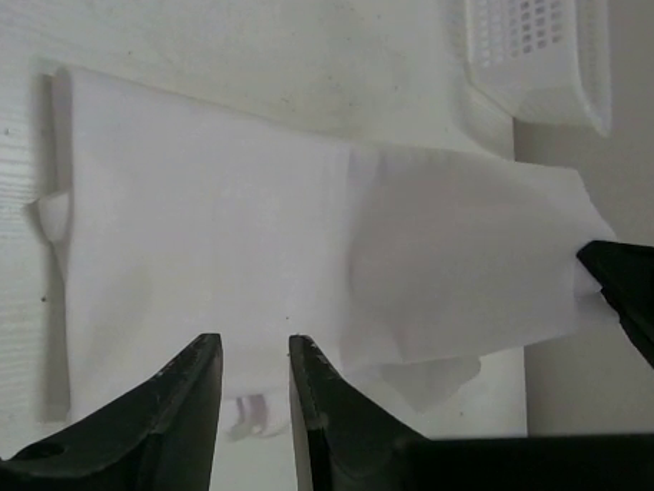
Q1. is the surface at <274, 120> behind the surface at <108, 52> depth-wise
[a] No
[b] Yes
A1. [b] Yes

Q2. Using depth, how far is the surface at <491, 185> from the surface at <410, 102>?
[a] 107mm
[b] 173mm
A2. [b] 173mm

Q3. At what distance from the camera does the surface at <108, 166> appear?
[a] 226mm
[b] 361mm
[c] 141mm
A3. [a] 226mm

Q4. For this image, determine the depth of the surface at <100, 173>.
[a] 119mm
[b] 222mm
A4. [b] 222mm

